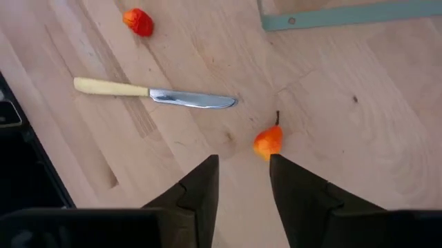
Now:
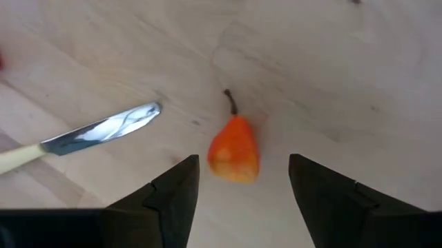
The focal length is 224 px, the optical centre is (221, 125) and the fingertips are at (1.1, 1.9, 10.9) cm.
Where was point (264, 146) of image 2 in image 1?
[284, 147]
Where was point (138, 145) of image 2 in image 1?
[211, 117]
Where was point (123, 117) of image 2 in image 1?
[209, 98]
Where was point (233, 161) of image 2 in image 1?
[267, 149]
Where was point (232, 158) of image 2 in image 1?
[267, 147]
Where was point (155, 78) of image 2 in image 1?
[241, 86]
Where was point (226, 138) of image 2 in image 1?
[270, 134]
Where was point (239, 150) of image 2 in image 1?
[274, 142]
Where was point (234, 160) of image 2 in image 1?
[270, 146]
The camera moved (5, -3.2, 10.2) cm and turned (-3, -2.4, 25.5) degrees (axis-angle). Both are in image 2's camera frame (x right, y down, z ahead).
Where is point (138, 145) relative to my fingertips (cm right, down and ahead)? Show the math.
Same point in image 1: (211, 117)
Lens distortion: small
Without the rotation = (211, 117) rotated by (3, 2.4, -25.5) degrees = (215, 109)
Parallax in x = 215 - 138 = 77 px
Pixels from centre = 215 - 221 = -6 px
Depth = (focal length * move right - pixels from centre * move ahead) / parallax = (224 * 5 - (-6) * 10.2) / 77 = (1120 - (-61.2)) / 77 = 1181.2 / 77 = 15.3 cm
Right of the camera = (x - centre x) * depth / focal length = (138 - 221) * 15.3 / 224 = -5.7 cm
Down from the camera = (y - centre y) * depth / focal length = (145 - 125) * 15.3 / 224 = 1.4 cm
Offset = (right, down, depth) - fingertips = (-5.7, 1.4, 15.3) - (1.1, 1.9, 10.9) = (-6.8, -0.5, 4.4) cm
Is that point where the fingertips would close? no
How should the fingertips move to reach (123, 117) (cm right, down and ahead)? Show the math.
Same point in image 1: (209, 98)
Lens distortion: small
Without the rotation = (209, 98) rotated by (3, 2.4, -25.5) degrees = (205, 92)
Parallax in x = 205 - 123 = 82 px
Pixels from centre = 205 - 221 = -16 px
Depth = (focal length * move right - pixels from centre * move ahead) / parallax = (224 * 5 - (-16) * 10.2) / 82 = (1120 - (-163.2)) / 82 = 1283.2 / 82 = 15.6 cm
Right of the camera = (x - centre x) * depth / focal length = (123 - 221) * 15.6 / 224 = -6.8 cm
Down from the camera = (y - centre y) * depth / focal length = (117 - 125) * 15.6 / 224 = -0.6 cm
Offset = (right, down, depth) - fingertips = (-6.8, -0.6, 15.6) - (1.1, 1.9, 10.9) = (-7.9, -2.5, 4.7) cm
Is that point where the fingertips would close? no
